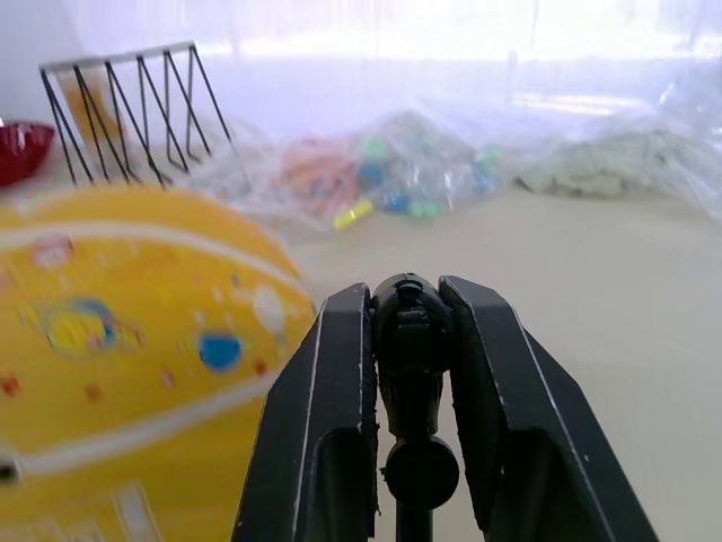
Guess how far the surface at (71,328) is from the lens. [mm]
The camera is 128 mm from the surface at (71,328).
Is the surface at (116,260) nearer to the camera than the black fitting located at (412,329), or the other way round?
The black fitting located at (412,329) sits closer.
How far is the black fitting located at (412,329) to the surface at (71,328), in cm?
Straight line: 10.4 cm.
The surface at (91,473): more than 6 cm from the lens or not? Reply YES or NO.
YES.
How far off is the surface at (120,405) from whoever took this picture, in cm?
I'd say 12.7 cm.
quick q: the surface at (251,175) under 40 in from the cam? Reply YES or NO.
YES.
